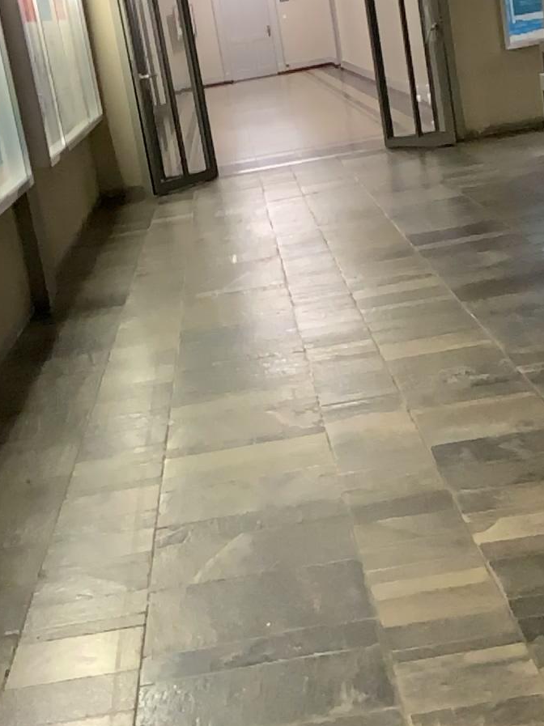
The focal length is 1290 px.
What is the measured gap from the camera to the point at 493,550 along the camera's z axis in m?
3.40

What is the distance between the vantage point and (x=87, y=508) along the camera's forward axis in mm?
4145

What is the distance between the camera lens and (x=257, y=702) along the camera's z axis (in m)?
2.87

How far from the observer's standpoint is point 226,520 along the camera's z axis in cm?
390

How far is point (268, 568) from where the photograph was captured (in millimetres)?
3523

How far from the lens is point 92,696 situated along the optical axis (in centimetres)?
300
